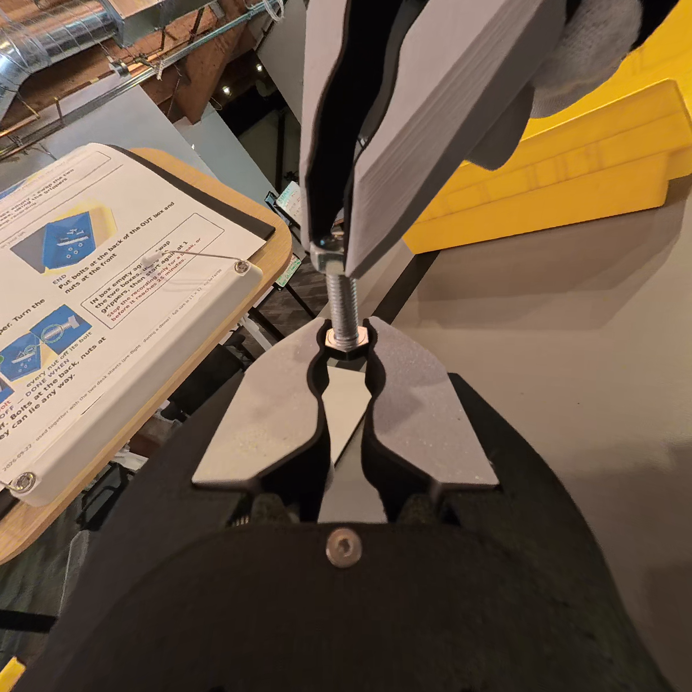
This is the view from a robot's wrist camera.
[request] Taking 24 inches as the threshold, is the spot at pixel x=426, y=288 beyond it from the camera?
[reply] No.
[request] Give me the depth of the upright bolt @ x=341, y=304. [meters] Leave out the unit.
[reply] 0.100
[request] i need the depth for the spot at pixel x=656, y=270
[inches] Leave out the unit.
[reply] 8.7
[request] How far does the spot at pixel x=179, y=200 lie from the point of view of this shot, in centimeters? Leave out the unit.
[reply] 28.2
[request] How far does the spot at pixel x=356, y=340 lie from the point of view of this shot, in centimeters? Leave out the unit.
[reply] 10.9
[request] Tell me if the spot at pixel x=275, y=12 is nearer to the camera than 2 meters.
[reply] No.
